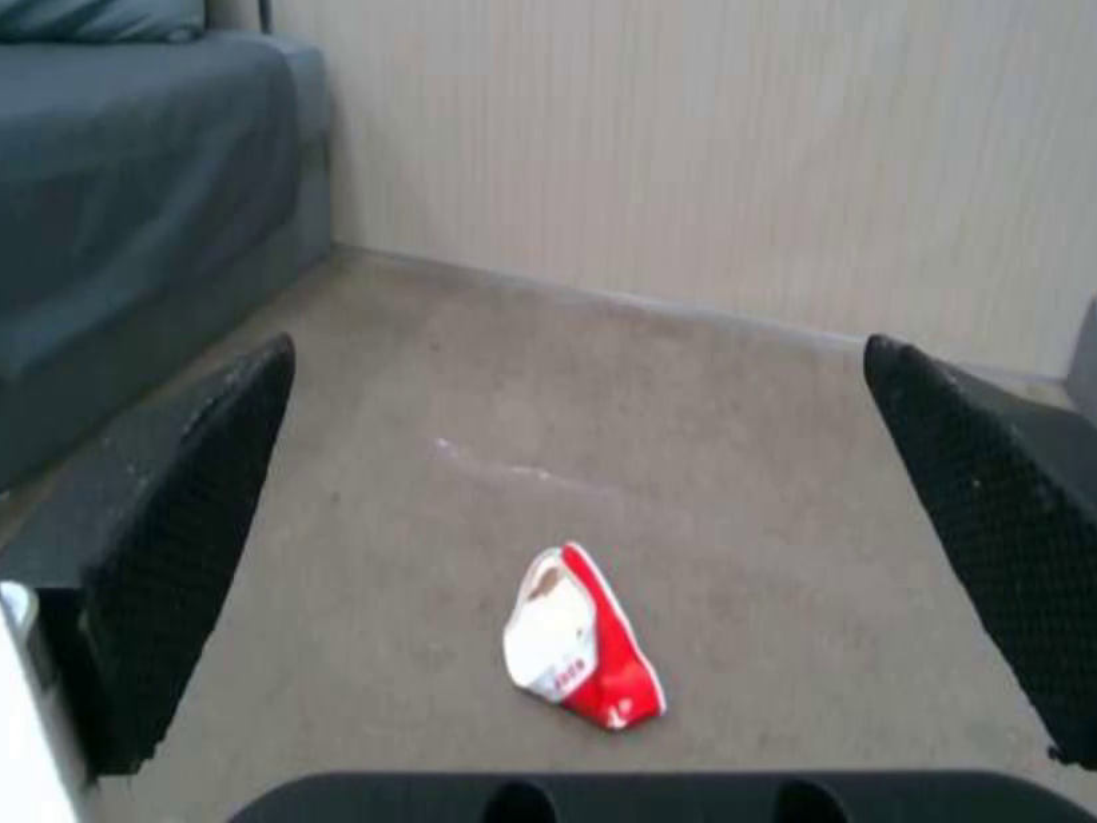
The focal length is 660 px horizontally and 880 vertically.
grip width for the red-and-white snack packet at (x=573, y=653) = 10.7 centimetres
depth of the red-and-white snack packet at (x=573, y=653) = 53.8 centimetres
